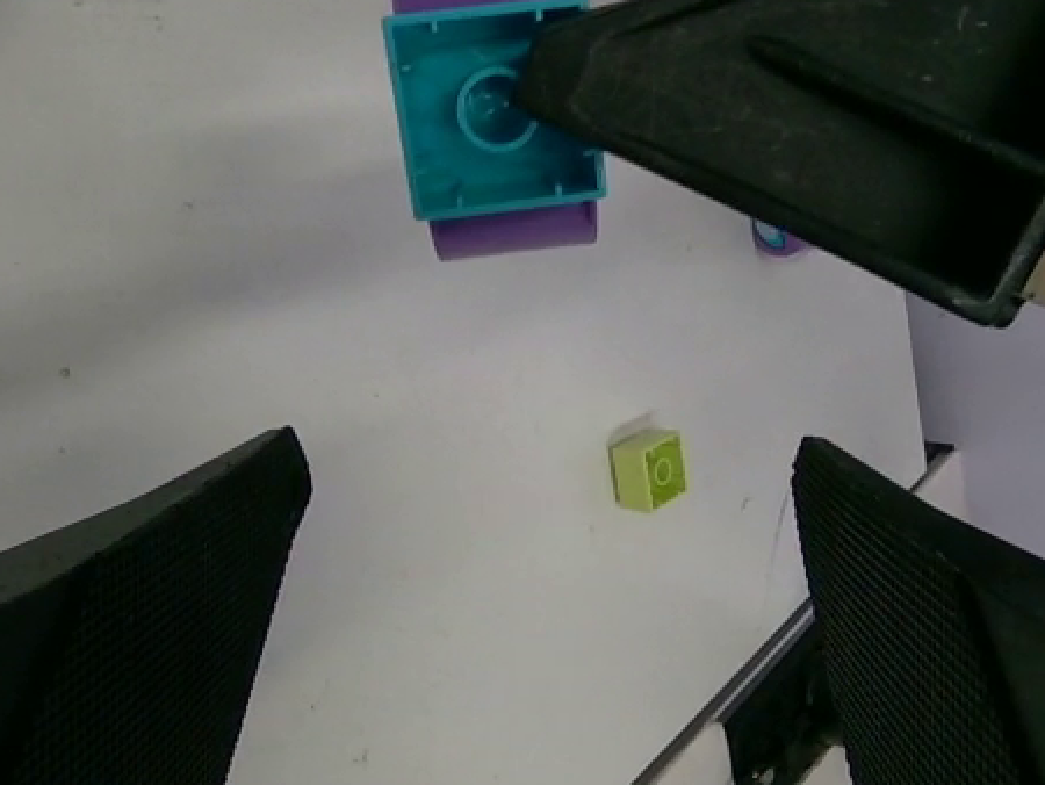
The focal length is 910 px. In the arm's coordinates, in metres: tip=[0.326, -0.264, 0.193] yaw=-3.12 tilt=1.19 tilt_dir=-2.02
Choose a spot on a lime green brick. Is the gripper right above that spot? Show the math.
Lime green brick: at (646, 463)
Going straight down, the gripper lands at: (106, 437)
Error right in the picture ≈ 0.240 m
Error up in the picture ≈ -0.011 m
Picture right, in the arm's axes = (cos(yaw), sin(yaw)) = (cos(-3.12), sin(-3.12)) = (-1.000, -0.022)
Picture up, in the arm's axes = (-sin(yaw), cos(yaw)) = (0.022, -1.000)
Move = error right × picture right + error up × picture up = 0.240 × (-1.000, -0.022) + (-0.011) × (0.022, -1.000) = (-0.240, 0.006) m
Goal = tip + move = (0.326, -0.264) + (-0.240, 0.006) = (0.086, -0.258) m
Length of the move = √((-0.240)² + 0.006²) = 0.240 m
Lined up (within 0.02 m)? 0.240 ≥ 0.02, so no
